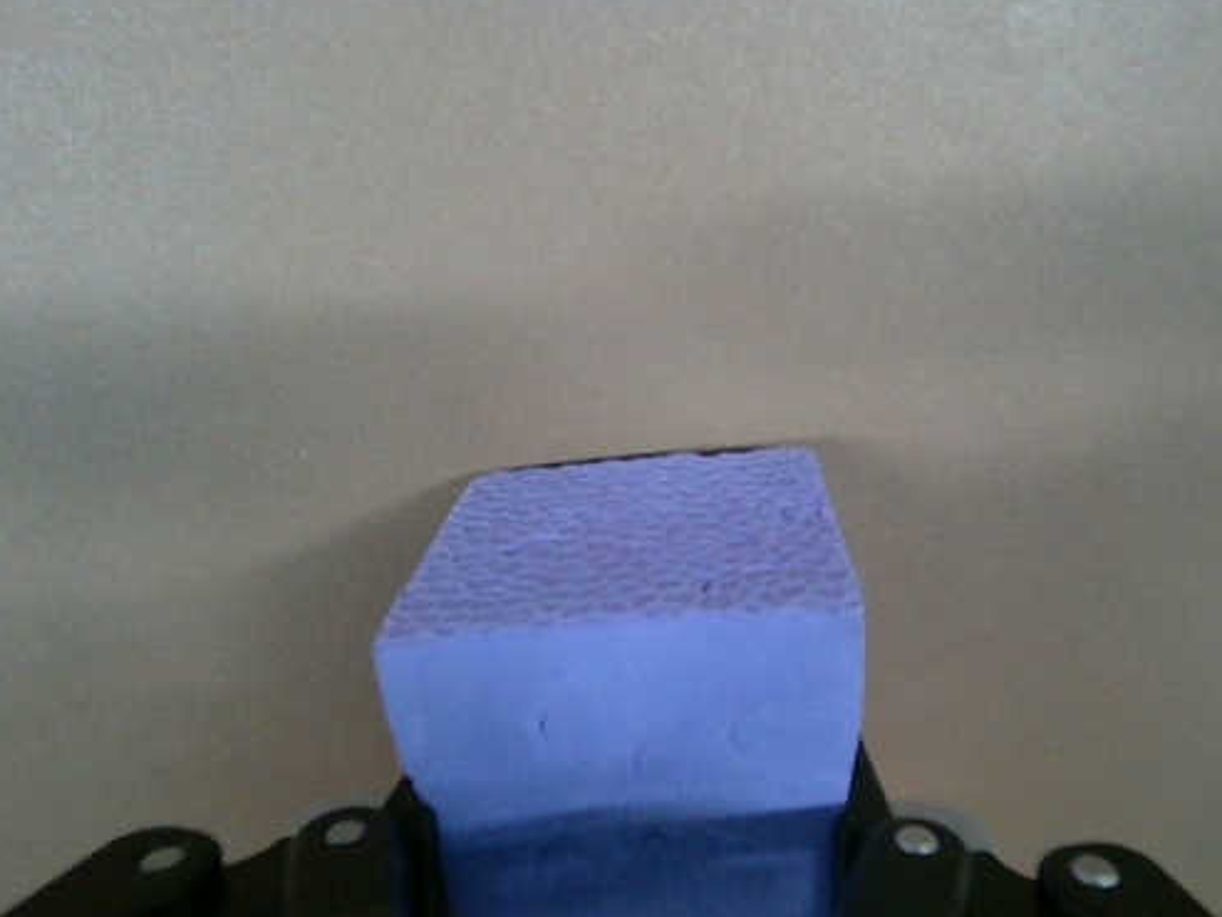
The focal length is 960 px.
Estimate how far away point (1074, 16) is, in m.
0.16
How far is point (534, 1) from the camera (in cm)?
15.3
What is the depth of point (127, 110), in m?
0.15
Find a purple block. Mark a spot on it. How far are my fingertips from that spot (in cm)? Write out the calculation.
Where the fingertips would meet: at (653, 777), depth ≈ 16.4 cm
Purple block: at (620, 640), depth ≈ 11.6 cm
Forward = object depth − fingertip depth = 11.6 − 16.4 = -4.8 cm
Right of the fingertips ≈ -0.1 cm
Down from the fingertips ≈ -3.5 cm
Distance = √(forward² + right² + down²) = √((-4.8)² + (-0.1)² + (-3.5)²) = 5.9 cm
